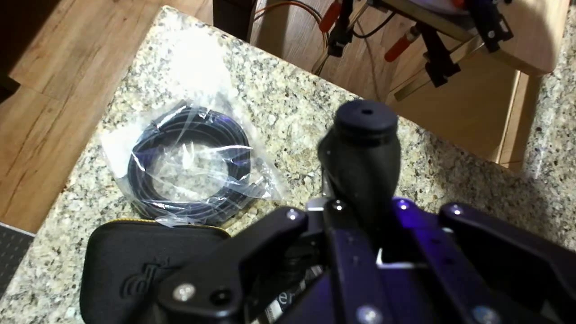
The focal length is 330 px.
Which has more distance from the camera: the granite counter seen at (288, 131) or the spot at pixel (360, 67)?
Farther: the spot at pixel (360, 67)

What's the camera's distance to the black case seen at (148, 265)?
Close to 302mm.

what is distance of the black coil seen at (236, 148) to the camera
Estimated at 359mm.

